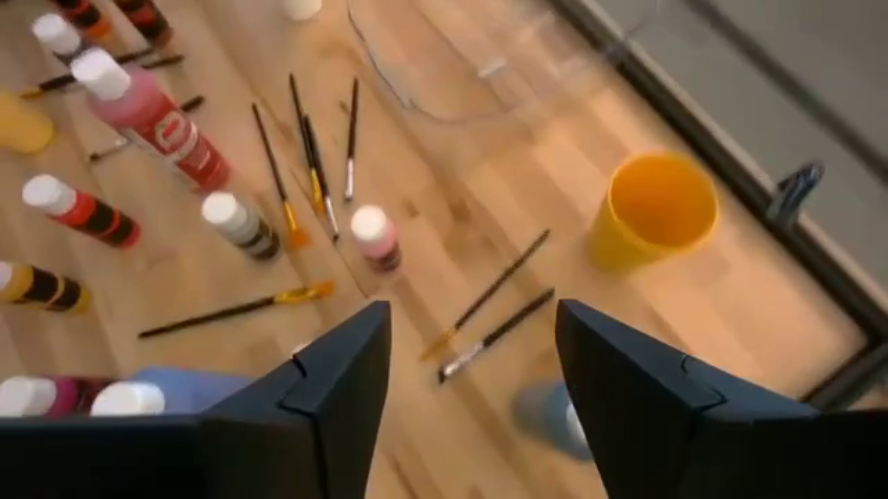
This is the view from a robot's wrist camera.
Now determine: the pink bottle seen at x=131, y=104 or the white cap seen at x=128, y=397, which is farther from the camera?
pink bottle
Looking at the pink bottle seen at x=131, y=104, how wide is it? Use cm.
4.4
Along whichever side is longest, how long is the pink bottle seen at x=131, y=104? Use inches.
6.3
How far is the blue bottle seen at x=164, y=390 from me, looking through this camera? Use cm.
26.0
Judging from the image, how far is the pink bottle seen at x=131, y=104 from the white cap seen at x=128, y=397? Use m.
0.220
